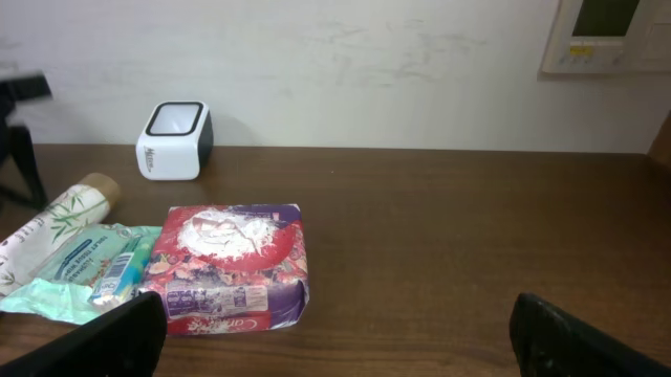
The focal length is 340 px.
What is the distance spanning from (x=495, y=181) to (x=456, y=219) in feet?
0.452

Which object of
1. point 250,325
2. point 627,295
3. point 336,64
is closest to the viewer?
point 250,325

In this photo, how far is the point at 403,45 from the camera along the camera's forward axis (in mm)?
542

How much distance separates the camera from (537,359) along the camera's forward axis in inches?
3.21

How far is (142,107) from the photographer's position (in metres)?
0.605

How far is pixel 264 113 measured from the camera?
0.605 meters

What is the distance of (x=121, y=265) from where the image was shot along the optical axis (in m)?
0.280

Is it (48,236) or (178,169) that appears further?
(178,169)

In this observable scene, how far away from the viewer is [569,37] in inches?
20.32

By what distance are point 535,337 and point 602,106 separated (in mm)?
668

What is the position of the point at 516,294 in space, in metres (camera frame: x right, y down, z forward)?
(0.176, 0.103, 0.324)

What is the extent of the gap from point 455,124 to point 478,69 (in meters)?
0.096

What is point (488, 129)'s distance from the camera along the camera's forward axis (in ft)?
1.991

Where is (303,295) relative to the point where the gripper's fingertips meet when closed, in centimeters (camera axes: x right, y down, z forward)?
(-2.3, 5.4, 18.3)

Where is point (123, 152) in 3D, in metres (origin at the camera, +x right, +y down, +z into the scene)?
(-0.373, -0.062, 0.602)

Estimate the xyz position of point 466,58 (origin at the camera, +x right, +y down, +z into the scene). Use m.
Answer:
(0.216, -0.209, 0.547)

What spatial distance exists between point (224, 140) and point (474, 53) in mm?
456

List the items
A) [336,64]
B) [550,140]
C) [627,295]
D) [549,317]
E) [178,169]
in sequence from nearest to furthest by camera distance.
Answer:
[549,317] → [627,295] → [178,169] → [336,64] → [550,140]

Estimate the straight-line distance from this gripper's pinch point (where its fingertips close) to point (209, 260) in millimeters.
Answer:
203

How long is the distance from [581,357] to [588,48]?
2.052 ft

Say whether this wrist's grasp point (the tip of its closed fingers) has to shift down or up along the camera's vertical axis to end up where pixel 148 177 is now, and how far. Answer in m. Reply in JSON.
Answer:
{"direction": "up", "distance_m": 0.049}

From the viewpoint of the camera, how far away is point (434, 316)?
30.2 cm

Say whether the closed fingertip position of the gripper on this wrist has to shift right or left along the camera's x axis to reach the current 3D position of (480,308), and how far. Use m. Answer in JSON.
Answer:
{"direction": "right", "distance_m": 0.136}

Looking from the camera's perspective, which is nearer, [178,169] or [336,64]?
[178,169]

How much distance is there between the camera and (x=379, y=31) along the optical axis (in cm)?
53.3

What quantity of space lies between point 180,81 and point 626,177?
75.3cm

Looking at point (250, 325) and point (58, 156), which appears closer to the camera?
point (250, 325)
